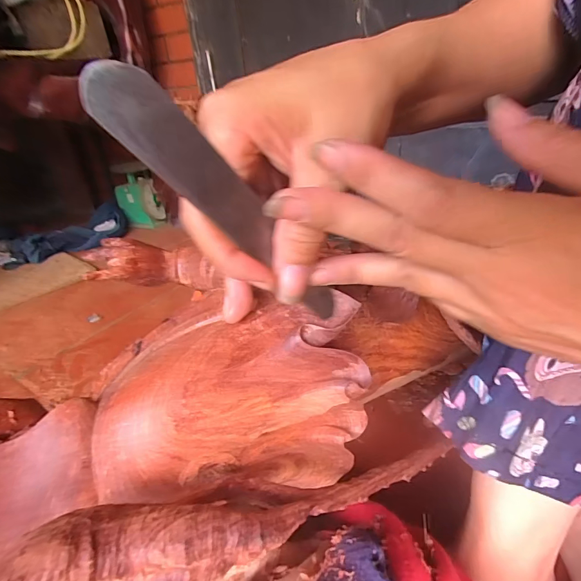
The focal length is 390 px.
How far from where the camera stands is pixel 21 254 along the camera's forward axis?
105.6 centimetres

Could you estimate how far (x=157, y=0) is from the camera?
1.037 m

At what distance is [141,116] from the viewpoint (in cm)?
13.3

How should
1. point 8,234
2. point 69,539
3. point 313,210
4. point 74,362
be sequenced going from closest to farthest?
point 69,539, point 313,210, point 74,362, point 8,234

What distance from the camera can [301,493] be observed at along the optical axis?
0.550 ft

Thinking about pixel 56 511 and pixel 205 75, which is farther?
pixel 205 75

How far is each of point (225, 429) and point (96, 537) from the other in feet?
0.192

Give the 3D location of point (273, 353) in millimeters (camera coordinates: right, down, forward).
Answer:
(-8, 29, 180)

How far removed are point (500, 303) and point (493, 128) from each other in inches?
2.69

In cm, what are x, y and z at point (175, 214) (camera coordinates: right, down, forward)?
(-37.5, -25.0, 129.0)

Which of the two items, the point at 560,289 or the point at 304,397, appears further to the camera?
the point at 304,397

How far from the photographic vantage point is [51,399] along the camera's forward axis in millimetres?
588

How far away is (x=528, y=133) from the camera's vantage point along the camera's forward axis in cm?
14.1

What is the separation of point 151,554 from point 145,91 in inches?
5.81

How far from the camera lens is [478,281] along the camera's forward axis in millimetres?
144

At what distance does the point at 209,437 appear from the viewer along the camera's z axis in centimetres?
16.1

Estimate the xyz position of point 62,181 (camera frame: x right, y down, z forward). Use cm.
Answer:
(-83.8, -39.9, 146.6)

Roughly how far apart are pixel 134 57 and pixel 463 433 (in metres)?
1.184

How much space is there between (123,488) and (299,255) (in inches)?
4.55

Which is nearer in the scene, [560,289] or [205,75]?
[560,289]

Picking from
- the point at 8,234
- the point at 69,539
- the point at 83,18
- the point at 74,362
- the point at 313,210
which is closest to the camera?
the point at 69,539

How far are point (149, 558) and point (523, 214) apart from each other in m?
0.162

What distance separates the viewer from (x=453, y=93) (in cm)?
21.0
